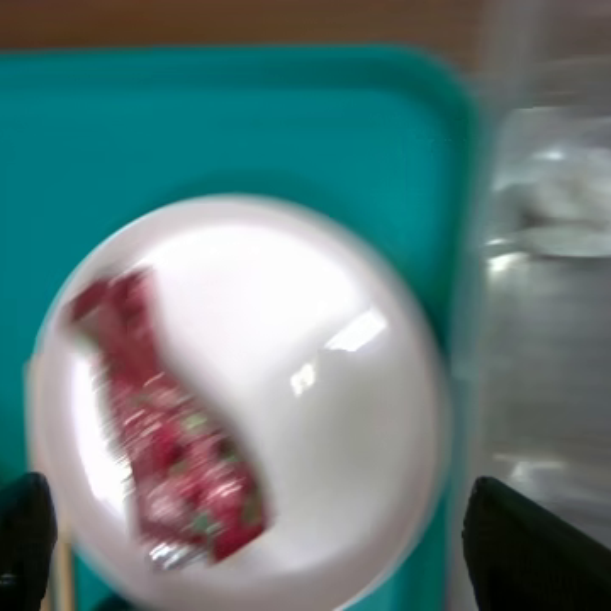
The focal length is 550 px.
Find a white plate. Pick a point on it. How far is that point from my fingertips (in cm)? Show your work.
Where the fingertips would meet: pixel (255, 505), depth ≈ 9.5 cm
White plate: pixel (297, 341), depth ≈ 24.4 cm
Ahead = object depth − fingertip depth = 24.4 − 9.5 = 14.9 cm
Right of the fingertips ≈ 1.8 cm
Down from the fingertips ≈ -1.8 cm
Straight-line distance = √(ahead² + right² + down²) = √(14.9² + 1.8² + (-1.8)²) = 15.1 cm
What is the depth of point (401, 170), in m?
0.23
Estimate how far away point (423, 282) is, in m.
0.23
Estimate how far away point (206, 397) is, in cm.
25.2
